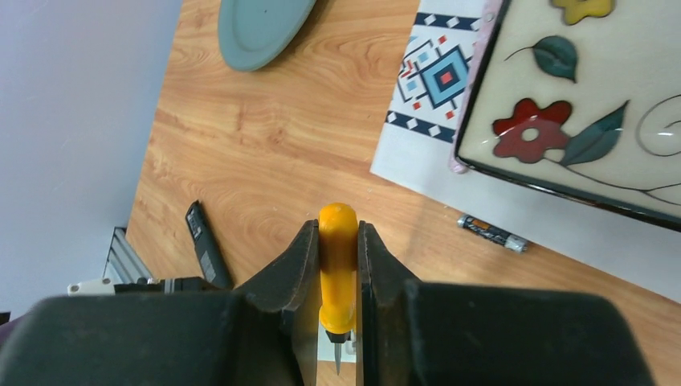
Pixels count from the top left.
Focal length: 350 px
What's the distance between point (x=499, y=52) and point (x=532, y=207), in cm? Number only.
9.5

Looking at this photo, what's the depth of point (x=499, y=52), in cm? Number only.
20.8

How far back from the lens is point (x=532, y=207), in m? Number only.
0.200

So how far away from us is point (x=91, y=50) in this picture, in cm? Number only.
61.0

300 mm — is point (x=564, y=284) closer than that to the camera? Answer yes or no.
yes

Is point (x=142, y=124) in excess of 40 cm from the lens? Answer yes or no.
yes

